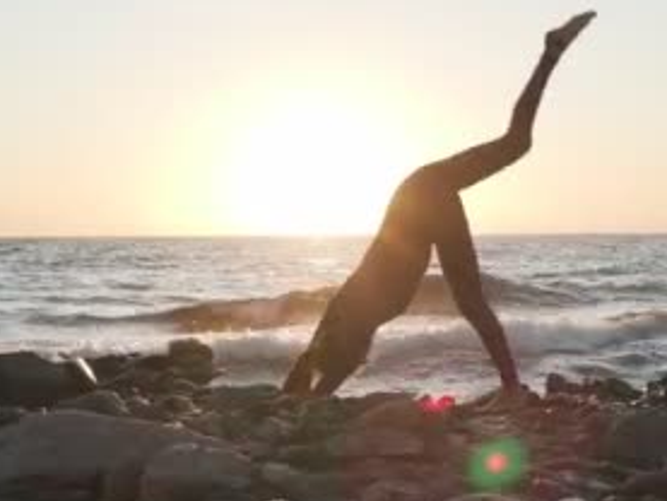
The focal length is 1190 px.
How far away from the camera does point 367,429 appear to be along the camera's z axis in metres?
5.38

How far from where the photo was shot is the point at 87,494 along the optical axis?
4269 mm

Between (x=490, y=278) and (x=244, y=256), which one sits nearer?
(x=490, y=278)

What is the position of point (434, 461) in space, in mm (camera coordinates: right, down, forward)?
(431, 898, 5008)

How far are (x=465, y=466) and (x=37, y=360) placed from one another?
4227 mm

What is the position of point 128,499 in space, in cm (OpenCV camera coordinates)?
(-72, 88, 419)

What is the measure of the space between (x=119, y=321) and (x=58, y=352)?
670 centimetres

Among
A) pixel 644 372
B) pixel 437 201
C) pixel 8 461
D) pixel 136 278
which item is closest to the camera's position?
pixel 8 461

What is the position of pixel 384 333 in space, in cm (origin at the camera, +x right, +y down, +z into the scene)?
(63, 104, 1475)

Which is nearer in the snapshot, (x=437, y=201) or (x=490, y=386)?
(x=437, y=201)

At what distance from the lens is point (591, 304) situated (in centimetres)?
2625

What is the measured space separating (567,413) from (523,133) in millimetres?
1571

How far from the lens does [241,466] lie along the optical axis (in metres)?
4.24

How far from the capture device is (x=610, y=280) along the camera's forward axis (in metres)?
34.3

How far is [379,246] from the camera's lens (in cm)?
686

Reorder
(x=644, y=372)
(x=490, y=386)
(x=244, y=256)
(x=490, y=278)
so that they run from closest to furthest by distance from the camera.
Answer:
(x=490, y=386) → (x=644, y=372) → (x=490, y=278) → (x=244, y=256)

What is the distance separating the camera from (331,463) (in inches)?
192

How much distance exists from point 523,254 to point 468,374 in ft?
201

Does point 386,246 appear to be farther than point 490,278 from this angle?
No

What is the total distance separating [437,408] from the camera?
651 cm

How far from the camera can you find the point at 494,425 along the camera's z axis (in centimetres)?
629

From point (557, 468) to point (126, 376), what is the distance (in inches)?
221

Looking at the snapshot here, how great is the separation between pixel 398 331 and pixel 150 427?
10571mm
